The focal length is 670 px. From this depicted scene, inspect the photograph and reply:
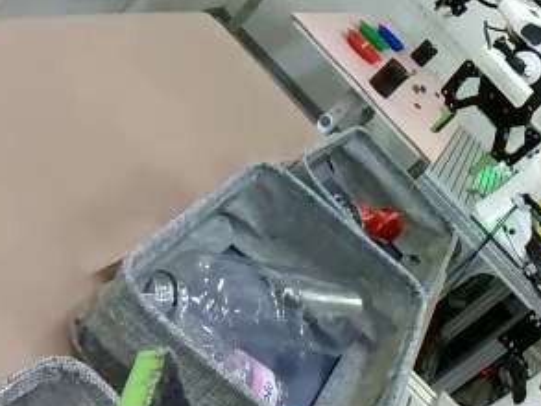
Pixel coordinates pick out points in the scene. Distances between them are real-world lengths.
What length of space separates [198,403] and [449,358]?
6.897ft

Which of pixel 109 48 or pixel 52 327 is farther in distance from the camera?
pixel 109 48

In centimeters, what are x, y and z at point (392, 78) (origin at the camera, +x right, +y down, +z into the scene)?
(35.8, -36.8, 193.3)

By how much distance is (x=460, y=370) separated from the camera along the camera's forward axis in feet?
6.607

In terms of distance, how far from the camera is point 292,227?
0.677m

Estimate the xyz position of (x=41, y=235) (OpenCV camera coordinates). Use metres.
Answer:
(-0.184, 0.027, 0.518)

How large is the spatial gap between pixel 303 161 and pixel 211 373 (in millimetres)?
370

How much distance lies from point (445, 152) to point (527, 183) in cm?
40.6

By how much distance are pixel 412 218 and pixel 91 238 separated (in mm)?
550

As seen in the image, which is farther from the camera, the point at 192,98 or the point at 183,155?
the point at 192,98

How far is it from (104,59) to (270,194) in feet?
0.891

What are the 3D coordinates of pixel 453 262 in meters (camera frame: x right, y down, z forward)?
(0.546, 0.183, 1.953)

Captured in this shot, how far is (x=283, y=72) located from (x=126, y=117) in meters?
2.951

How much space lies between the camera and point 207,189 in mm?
736

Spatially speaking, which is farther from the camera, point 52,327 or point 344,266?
point 344,266

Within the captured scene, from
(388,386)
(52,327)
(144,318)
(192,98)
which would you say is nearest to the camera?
(144,318)

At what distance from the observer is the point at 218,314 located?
0.598 metres

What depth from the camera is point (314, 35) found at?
1.868 meters

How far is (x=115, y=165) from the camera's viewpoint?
65.2 centimetres

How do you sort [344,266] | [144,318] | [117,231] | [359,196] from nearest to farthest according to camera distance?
[144,318] < [117,231] < [344,266] < [359,196]

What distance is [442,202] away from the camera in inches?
75.22

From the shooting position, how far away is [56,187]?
1.863ft

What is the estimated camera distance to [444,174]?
2004 mm
